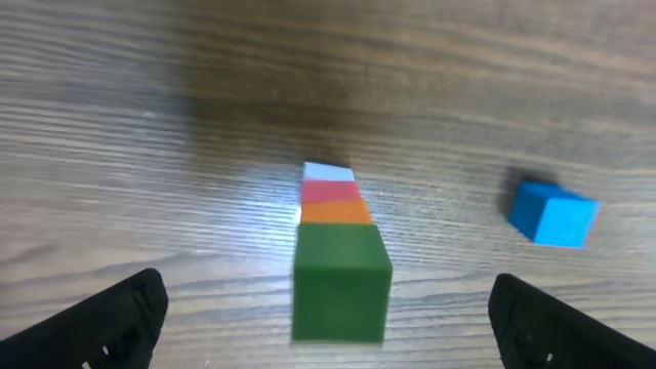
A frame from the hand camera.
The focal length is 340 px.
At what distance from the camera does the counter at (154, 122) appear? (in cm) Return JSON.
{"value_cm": 17.5}

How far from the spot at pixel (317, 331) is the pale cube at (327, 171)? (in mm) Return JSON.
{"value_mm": 97}

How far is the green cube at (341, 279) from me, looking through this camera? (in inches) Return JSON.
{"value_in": 3.3}

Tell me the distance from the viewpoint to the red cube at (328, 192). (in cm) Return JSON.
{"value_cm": 14.4}

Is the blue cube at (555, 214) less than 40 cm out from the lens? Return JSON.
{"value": true}

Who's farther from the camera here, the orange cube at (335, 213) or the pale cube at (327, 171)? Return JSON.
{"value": "pale cube"}

